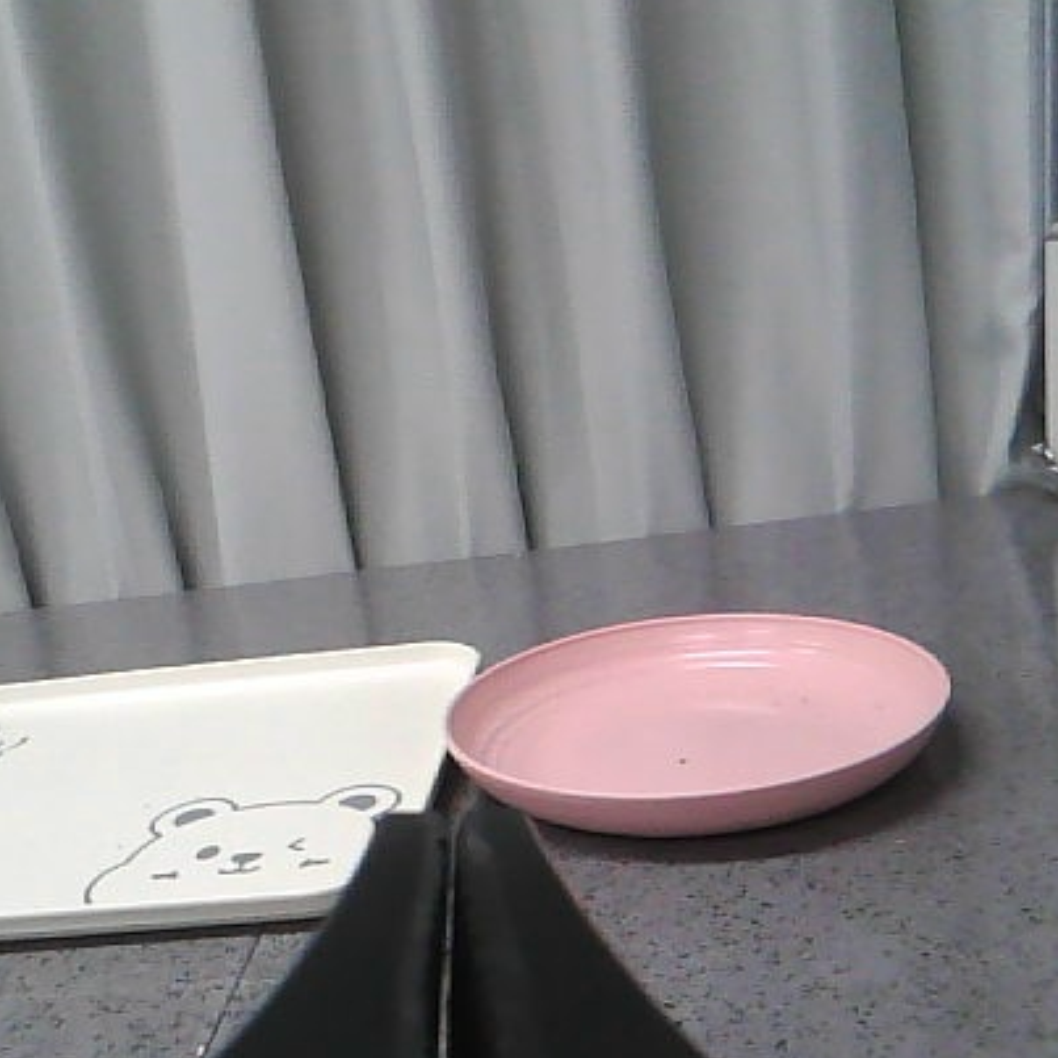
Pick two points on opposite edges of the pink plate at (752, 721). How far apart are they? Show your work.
Real size ≈ 18.5 cm
Opposite edges: (449, 738), (939, 711)
Size in the image = √((939 - 449)² + (738 - 711)²) = 491 px
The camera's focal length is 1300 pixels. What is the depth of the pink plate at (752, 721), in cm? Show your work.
Distance = focal length · real size / size in the image = 1300 · 18.5 / 491 = 49.0 cm
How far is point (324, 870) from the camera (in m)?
0.46
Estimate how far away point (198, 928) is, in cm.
44.5
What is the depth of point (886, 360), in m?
0.86
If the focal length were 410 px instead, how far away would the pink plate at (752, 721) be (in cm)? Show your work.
Distance = focal length · real size / size in the image = 410 · 18.5 / 491 = 15.4 cm
